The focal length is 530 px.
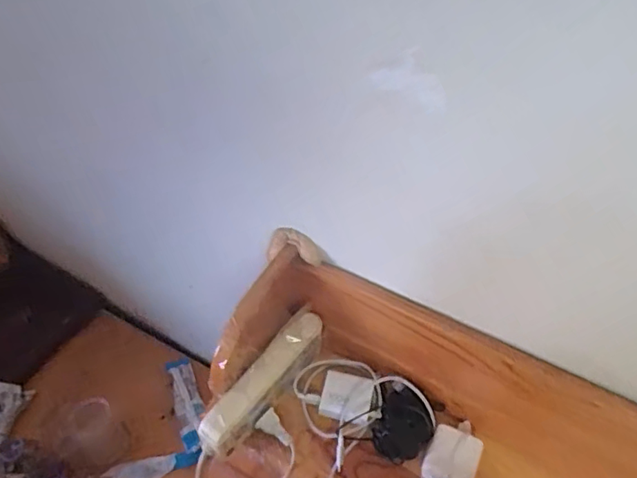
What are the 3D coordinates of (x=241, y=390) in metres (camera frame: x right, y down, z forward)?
(-0.079, 0.157, 0.556)

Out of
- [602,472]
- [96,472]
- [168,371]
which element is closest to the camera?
[602,472]

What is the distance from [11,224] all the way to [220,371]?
68.8 centimetres

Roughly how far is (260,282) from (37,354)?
0.787 m

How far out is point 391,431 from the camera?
1.896 ft

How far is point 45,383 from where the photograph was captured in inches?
40.10

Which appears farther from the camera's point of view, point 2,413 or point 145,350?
point 145,350

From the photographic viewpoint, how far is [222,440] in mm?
534

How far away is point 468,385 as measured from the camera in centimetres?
56.5

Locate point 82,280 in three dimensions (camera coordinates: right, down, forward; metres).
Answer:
(-0.464, 0.082, 1.087)

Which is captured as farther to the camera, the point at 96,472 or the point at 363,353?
the point at 96,472

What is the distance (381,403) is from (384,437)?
37 millimetres

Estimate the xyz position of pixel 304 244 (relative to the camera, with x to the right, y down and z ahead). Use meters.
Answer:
(-0.014, 0.006, 0.557)

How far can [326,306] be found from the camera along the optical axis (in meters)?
0.604

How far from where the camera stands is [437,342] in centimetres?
52.7

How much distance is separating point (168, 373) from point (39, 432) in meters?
0.218

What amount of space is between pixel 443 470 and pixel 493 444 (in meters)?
0.070

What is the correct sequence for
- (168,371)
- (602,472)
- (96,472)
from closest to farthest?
(602,472)
(96,472)
(168,371)

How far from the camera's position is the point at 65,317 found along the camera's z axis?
1.114m

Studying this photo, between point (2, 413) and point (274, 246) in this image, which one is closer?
point (274, 246)

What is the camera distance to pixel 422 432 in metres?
0.577

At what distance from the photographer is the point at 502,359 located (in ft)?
1.625

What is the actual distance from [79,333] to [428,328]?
0.834 metres
